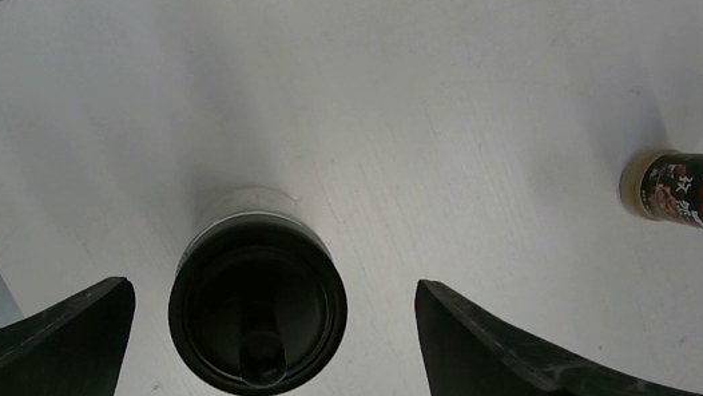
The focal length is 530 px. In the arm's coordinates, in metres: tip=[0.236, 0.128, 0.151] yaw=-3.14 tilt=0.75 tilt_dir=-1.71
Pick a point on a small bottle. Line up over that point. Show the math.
Small bottle: pixel (667, 185)
Spot straight below the gripper: (266, 273)
Offset right in the image ≈ 0.211 m
Offset up in the image ≈ 0.023 m
Image right, in the arm's axes = (cos(yaw), sin(yaw)) = (cos(-3.14), sin(-3.14)) = (-1.000, -0.002)
Image up, in the arm's axes = (-sin(yaw), cos(yaw)) = (0.002, -1.000)
Move = offset right × image right + offset up × image up = 0.211 × (-1.000, -0.002) + 0.023 × (0.002, -1.000) = (-0.211, -0.023) m
New position = tip + move = (0.236, 0.128) + (-0.211, -0.023) = (0.025, 0.105) m
Length of the move = √((-0.211)² + (-0.023)²) = 0.212 m
Lined up before moving (within 0.02 m)? 0.212 ≥ 0.02, so no
